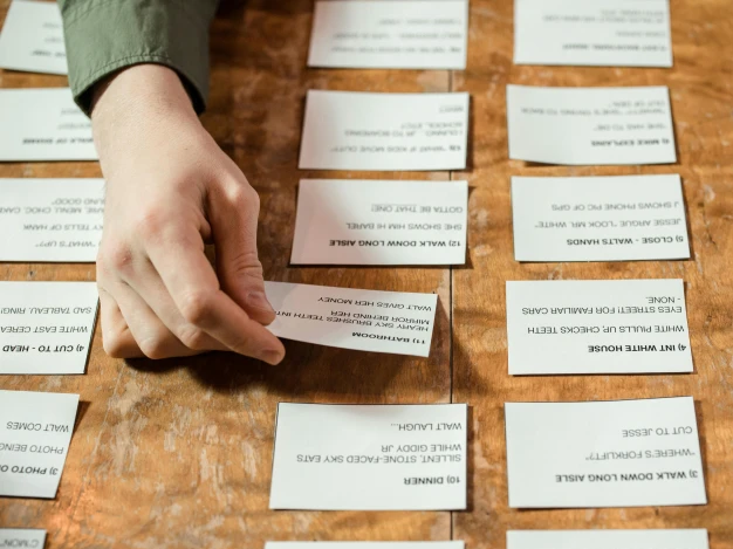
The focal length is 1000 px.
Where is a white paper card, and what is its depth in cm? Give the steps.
Position in the image: (604, 453)
Edges: (508, 453), (698, 453)
Apparent size = 698 - 508 = 190 px
Physical size ≈ 9.4 cm
Depth = focal length × physical size / apparent size = 1000 × 9.4 / 190 = 49.5 cm
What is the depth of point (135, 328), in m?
0.49
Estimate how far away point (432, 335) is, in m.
0.53
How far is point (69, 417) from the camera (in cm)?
50.7
